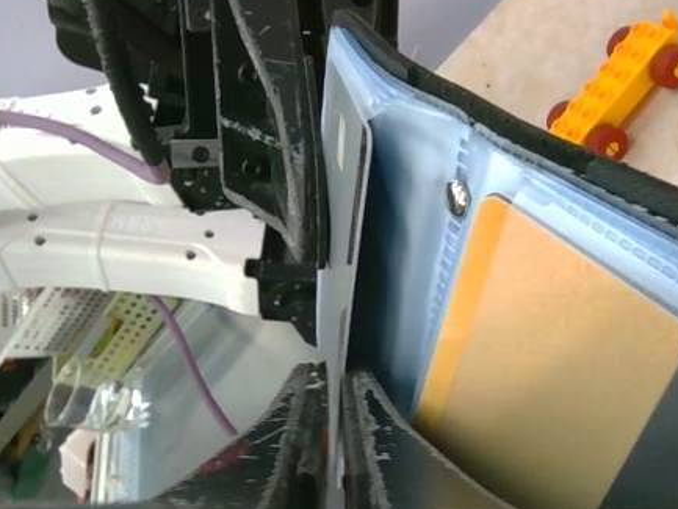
* **the spot at pixel <414, 309> distance to camera:** 12.4 centimetres
* **the spot at pixel <650, 44> distance to camera:** 44.3 centimetres
* **the spot at pixel <317, 201> distance to camera:** 16.1 centimetres
* **the spot at pixel <411, 277> distance to camera:** 12.3 centimetres
* **the spot at pixel <669, 10> distance to camera:** 44.7 centimetres
* **the spot at pixel <118, 254> distance to camera:** 45.1 centimetres
* **estimated 3D distance, the spot at pixel <650, 44> to the spot at pixel <118, 254>:** 37.6 centimetres
